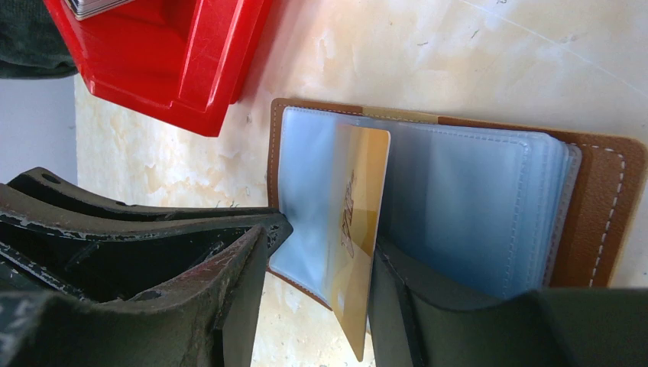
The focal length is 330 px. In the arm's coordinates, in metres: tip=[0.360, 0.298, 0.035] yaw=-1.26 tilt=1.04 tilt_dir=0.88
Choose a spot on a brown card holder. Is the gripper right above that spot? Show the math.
Brown card holder: pixel (610, 180)
Where the gripper would land: (328, 228)
Gap right in the image: about 0.100 m
Gap up in the image: about 0.026 m
Image right, in the arm's axes = (cos(yaw), sin(yaw)) = (cos(-1.26), sin(-1.26)) = (0.306, -0.952)
Image up, in the arm's axes = (-sin(yaw), cos(yaw)) = (0.952, 0.306)
Move = gap right * image right + gap up * image up = 0.100 * (0.306, -0.952) + 0.026 * (0.952, 0.306) = (0.055, -0.087) m
Goal = tip + move = (0.360, 0.298) + (0.055, -0.087) = (0.415, 0.211) m
Distance to move = sqrt(0.055^2 + (-0.087)^2) = 0.103 m
Lined up (within 0.02 m)? 0.103 >= 0.02, so no
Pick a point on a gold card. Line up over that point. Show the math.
Gold card: pixel (361, 153)
Where the gripper would land: (328, 228)
Gap right in the image: about 0.031 m
Gap up in the image: about 0.034 m
Image right, in the arm's axes = (cos(yaw), sin(yaw)) = (cos(-1.26), sin(-1.26)) = (0.306, -0.952)
Image up, in the arm's axes = (-sin(yaw), cos(yaw)) = (0.952, 0.306)
Move = gap right * image right + gap up * image up = 0.031 * (0.306, -0.952) + 0.034 * (0.952, 0.306) = (0.042, -0.019) m
Goal = tip + move = (0.360, 0.298) + (0.042, -0.019) = (0.402, 0.279) m
Distance to move = sqrt(0.042^2 + (-0.019)^2) = 0.046 m
Lined up to begin with (within 0.02 m)? 0.046 >= 0.02, so no
